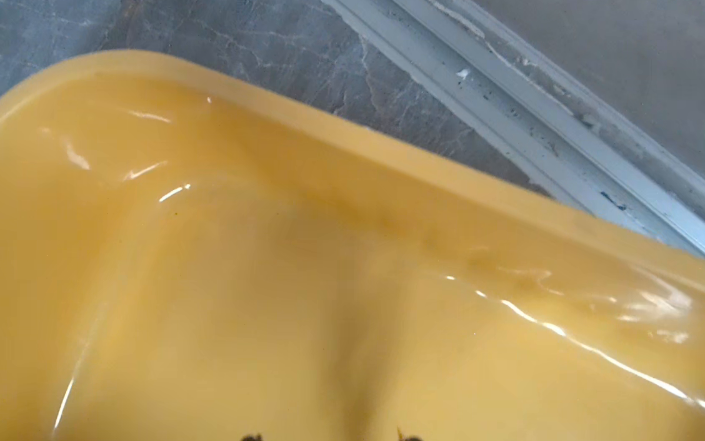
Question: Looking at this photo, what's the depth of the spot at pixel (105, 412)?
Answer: 14.9 cm

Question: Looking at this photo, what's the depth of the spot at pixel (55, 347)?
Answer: 14.5 cm

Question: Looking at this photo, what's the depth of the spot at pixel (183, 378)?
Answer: 14.8 cm

